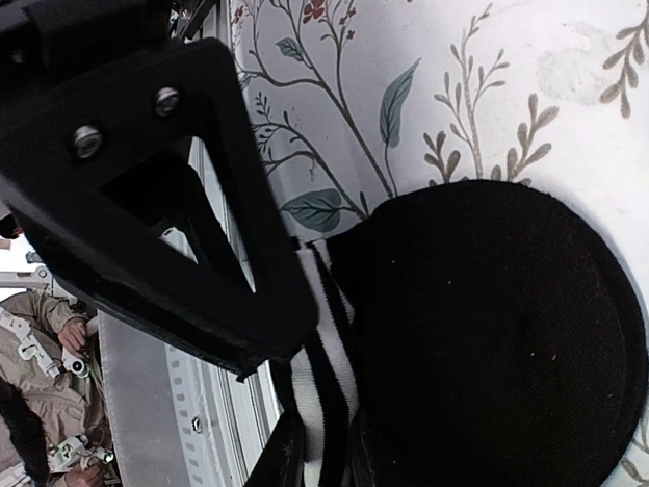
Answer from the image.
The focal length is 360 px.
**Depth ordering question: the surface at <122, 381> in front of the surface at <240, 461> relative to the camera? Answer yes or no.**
No.

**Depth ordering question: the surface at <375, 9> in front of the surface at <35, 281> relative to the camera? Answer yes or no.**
Yes.

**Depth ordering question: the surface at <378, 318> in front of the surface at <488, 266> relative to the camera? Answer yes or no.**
No.

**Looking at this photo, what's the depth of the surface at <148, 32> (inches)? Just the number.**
2.9

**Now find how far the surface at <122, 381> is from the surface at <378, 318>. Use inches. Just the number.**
15.4

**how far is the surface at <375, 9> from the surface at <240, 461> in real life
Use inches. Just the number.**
8.0

